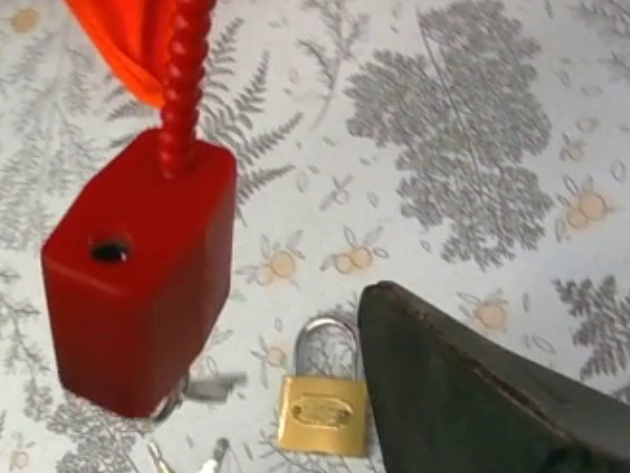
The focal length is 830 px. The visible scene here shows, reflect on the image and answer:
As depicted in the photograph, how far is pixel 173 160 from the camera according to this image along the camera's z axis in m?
0.12

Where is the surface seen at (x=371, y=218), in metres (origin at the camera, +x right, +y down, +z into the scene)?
(0.024, -0.009, 0.387)

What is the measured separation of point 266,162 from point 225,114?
38 millimetres

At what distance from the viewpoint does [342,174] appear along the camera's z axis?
1.308ft

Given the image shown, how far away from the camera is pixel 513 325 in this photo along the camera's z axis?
355 millimetres

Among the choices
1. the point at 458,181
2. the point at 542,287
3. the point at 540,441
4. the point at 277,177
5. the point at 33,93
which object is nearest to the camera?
the point at 540,441

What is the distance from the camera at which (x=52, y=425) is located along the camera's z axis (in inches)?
15.76

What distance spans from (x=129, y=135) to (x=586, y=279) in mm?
237

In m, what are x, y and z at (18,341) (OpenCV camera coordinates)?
(-0.157, 0.056, 0.422)

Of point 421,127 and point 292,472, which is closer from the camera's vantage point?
point 292,472

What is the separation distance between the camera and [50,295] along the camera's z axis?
0.11 meters

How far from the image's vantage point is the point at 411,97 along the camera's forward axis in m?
0.40

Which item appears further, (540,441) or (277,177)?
(277,177)

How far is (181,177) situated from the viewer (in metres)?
0.12

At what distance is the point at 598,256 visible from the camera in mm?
354

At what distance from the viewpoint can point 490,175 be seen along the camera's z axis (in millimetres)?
378

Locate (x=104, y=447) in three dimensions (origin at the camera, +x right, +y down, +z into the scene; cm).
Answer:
(-10.0, 10.0, 38.8)

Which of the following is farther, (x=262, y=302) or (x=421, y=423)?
(x=262, y=302)

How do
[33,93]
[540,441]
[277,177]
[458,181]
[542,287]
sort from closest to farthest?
[540,441], [542,287], [458,181], [277,177], [33,93]

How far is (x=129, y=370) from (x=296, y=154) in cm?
30.2

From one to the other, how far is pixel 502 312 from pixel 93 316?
0.27 m

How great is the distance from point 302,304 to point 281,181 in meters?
0.06
